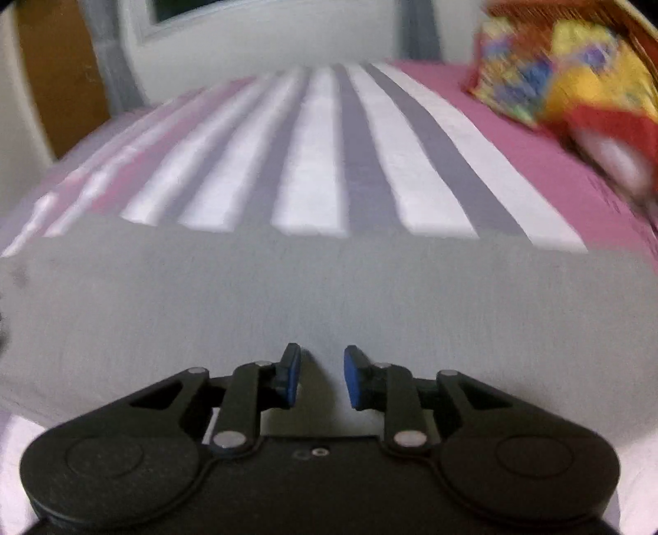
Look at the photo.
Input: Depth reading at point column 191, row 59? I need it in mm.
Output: I'd estimate 1359 mm.
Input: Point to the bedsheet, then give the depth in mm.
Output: column 321, row 165, 290 mm
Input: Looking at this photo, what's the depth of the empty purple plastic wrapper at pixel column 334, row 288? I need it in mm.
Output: I can't find the empty purple plastic wrapper in this picture.
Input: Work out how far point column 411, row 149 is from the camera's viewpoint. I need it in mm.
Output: Maybe 302 mm.
